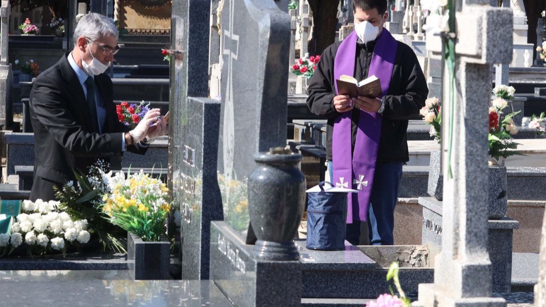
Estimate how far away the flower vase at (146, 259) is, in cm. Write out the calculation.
Edges: (134, 234), (134, 279)
True size ≈ 21.7 cm
Size in the image = 279 − 234 = 45 px
Focal length ≈ 1010 px
Depth = focal length × true size ÷ size in the image = 1010 × 21.7 ÷ 45 = 487.0 cm
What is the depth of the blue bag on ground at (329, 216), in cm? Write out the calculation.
Edges: (328, 182), (325, 250)
True size ≈ 36.3 cm
Size in the image = √((328 − 325)² + (250 − 182)²) = 68 px
Depth = focal length × true size ÷ size in the image = 1010 × 36.3 ÷ 68 = 539.2 cm
